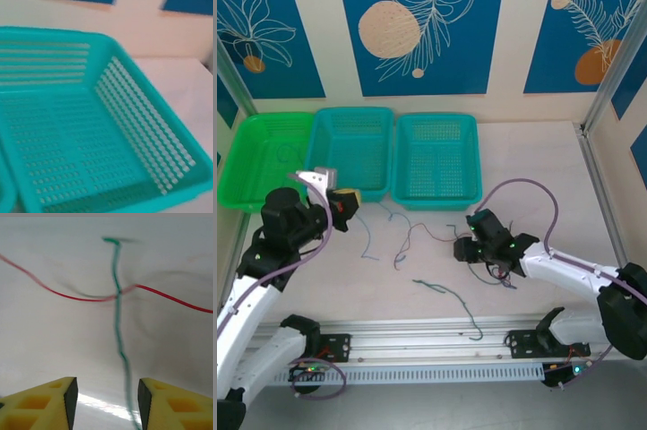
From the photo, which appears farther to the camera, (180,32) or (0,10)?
(180,32)

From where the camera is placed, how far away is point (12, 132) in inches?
19.72

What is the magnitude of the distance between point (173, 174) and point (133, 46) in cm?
39.5

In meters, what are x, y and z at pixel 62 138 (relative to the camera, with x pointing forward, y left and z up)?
(0.525, 0.069, -0.052)

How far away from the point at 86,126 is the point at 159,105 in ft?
0.440

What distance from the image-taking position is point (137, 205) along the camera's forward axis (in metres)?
0.345

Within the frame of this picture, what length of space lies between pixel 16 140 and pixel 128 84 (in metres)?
0.206

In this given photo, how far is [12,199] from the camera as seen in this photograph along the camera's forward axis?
1.002 feet

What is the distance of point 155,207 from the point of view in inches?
13.93

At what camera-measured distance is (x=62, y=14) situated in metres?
0.638

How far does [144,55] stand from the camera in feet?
2.720

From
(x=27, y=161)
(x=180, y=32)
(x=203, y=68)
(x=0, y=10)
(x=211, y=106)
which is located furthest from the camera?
(x=203, y=68)

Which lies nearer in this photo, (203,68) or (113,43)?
(113,43)

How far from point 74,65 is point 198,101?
31.8cm

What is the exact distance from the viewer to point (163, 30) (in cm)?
80.1

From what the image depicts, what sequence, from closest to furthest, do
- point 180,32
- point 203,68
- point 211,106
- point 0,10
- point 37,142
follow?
1. point 37,142
2. point 0,10
3. point 211,106
4. point 180,32
5. point 203,68

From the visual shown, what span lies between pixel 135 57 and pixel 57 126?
1.142ft

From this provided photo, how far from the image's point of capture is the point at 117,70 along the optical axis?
0.589 metres

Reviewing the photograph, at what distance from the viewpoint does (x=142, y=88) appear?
541mm

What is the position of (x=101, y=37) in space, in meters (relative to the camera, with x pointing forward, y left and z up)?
(0.603, 0.007, 0.122)

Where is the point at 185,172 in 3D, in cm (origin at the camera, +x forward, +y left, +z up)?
(45.9, -11.3, -9.4)

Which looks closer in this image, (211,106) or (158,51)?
(211,106)

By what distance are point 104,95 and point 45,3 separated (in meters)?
0.191
